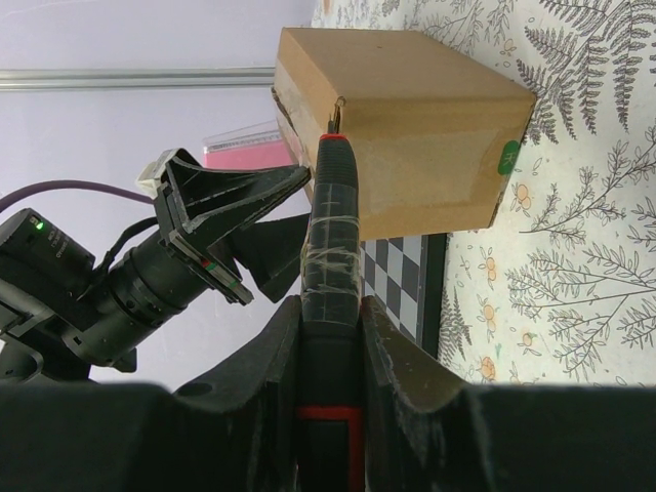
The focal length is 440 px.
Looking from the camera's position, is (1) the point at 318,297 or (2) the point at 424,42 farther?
(2) the point at 424,42

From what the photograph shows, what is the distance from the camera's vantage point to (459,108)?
24.3 cm

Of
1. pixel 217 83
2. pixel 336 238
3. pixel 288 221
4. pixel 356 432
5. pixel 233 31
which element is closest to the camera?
pixel 356 432

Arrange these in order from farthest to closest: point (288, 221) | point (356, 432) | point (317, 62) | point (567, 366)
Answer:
point (288, 221) > point (317, 62) > point (567, 366) > point (356, 432)

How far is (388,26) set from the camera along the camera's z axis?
1.464 ft

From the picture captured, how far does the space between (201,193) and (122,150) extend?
2.233 feet

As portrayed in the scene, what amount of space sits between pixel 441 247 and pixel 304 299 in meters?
0.262

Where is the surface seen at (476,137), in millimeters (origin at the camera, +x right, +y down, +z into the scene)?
(86, -63, 257)

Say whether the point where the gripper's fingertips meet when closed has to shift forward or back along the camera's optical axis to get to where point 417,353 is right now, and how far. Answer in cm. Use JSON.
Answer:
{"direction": "back", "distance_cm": 5.6}

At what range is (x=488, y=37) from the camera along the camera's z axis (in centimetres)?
29.0

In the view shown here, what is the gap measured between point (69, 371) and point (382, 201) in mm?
257

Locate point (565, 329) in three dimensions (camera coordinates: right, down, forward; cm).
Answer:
(13.5, 4.7, 24.8)

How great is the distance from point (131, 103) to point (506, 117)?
85.7 centimetres

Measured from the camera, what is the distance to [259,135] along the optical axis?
64.1 centimetres

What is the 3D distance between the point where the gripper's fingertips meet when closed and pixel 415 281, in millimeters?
254

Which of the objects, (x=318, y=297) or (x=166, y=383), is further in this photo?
(x=166, y=383)

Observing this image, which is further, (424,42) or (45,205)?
(45,205)

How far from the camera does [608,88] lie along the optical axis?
0.205 metres

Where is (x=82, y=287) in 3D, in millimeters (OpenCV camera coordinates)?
(-168, 28, 304)

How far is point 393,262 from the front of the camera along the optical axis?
0.437 metres

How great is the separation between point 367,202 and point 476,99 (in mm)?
83

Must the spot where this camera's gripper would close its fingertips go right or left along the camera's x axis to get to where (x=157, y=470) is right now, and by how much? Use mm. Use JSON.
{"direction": "left", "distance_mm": 17}

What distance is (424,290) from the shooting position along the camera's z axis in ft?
1.233

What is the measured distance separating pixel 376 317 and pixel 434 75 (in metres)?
0.200

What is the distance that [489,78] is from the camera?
26.9cm

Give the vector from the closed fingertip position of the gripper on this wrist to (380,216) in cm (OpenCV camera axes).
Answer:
(3.1, -3.8, 12.5)

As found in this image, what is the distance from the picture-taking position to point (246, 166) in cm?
64.2
